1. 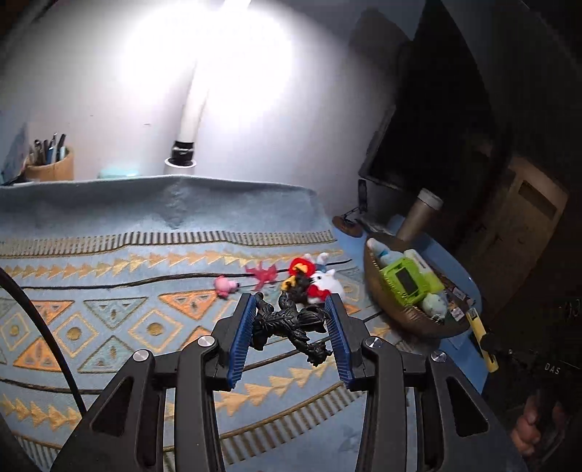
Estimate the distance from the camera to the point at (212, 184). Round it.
~12in
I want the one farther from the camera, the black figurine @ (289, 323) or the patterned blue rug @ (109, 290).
The patterned blue rug
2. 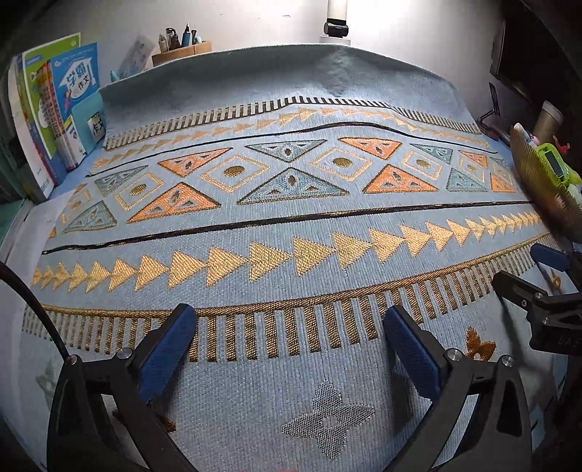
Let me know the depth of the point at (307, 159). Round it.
~8in
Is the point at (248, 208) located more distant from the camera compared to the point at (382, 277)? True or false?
True
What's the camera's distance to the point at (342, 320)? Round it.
~4in
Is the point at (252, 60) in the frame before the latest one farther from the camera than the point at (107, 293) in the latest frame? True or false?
True
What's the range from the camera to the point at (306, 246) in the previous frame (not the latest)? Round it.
~17in
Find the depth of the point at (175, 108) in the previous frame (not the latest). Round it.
~11in
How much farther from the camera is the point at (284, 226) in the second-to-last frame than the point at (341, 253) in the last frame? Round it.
12in
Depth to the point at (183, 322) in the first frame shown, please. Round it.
~8in
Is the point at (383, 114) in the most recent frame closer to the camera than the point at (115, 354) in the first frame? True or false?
False
